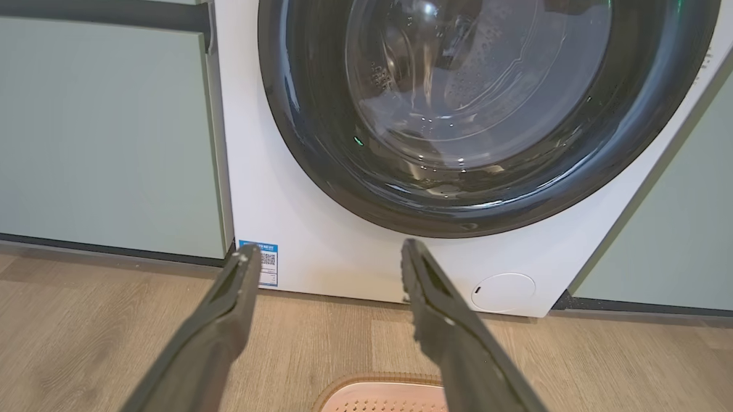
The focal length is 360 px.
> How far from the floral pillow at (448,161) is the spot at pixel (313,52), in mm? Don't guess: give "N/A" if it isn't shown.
N/A
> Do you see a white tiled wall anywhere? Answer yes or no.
No
